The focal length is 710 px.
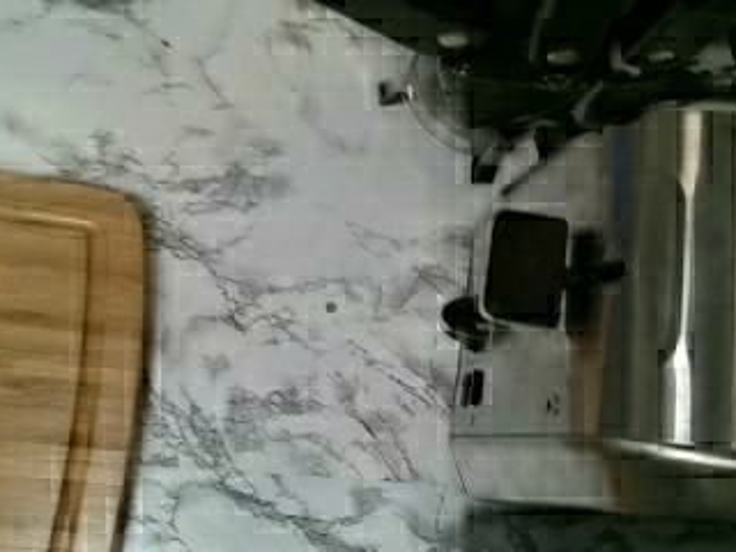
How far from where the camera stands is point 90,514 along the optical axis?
324 millimetres

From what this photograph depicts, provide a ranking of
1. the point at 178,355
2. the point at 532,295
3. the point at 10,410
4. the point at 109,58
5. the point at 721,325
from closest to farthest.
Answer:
the point at 721,325 → the point at 532,295 → the point at 10,410 → the point at 178,355 → the point at 109,58

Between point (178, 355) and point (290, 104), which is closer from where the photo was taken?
point (178, 355)

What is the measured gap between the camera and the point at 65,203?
353mm

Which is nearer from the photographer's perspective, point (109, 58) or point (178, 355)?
point (178, 355)

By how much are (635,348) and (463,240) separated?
0.193 m

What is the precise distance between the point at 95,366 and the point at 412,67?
0.776 feet

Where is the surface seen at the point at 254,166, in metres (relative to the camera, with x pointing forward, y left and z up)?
(0.391, 0.062, 0.060)

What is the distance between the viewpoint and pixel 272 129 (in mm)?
398

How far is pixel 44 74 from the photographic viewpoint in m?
0.387

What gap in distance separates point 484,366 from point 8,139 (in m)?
0.268

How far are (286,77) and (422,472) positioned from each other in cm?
23.1

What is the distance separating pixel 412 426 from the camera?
371 mm

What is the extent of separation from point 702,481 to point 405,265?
8.48 inches

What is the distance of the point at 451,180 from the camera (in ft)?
1.337

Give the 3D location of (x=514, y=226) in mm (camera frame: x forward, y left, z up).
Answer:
(237, -49, 17)

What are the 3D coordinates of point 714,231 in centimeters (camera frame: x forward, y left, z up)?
(21.4, -10.6, 1.4)

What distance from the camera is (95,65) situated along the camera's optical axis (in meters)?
0.392

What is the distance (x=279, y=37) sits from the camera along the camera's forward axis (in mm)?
412

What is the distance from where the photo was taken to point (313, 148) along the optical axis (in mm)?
399

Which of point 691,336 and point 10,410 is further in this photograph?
point 10,410

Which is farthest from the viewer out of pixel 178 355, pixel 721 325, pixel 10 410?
pixel 178 355
